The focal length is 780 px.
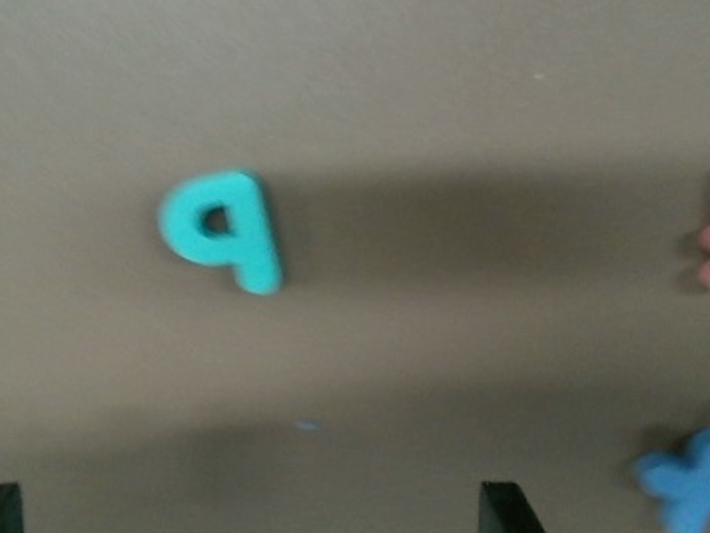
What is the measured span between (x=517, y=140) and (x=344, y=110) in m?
0.044

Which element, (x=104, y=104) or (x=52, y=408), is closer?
(x=104, y=104)

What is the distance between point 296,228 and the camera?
20.1cm

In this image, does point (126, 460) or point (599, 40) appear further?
point (126, 460)

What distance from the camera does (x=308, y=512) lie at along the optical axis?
22.2 cm

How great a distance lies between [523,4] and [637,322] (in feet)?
0.287

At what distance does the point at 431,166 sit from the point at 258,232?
0.047 m

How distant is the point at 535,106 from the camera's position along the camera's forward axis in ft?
0.635

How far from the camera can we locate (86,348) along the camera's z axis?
208 mm

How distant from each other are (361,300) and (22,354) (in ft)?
0.309

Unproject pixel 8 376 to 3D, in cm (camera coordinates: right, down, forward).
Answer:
(-9.6, 3.0, 21.0)

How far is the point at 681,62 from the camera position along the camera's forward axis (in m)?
0.191

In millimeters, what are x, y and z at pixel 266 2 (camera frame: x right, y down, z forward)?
(-22, -65, 185)

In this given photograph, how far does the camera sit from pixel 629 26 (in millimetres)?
189

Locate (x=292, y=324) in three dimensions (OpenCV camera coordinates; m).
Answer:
(-0.017, 0.015, 0.208)

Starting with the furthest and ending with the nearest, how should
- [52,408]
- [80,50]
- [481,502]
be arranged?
[52,408] → [80,50] → [481,502]

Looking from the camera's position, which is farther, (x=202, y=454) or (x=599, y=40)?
(x=202, y=454)

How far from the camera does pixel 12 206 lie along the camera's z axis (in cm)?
19.8

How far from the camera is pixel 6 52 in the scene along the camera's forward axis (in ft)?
0.613

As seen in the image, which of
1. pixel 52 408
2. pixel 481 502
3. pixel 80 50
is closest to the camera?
pixel 481 502

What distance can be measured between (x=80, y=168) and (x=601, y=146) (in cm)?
13.3

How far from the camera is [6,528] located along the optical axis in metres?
0.143

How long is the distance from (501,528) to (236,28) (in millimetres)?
127
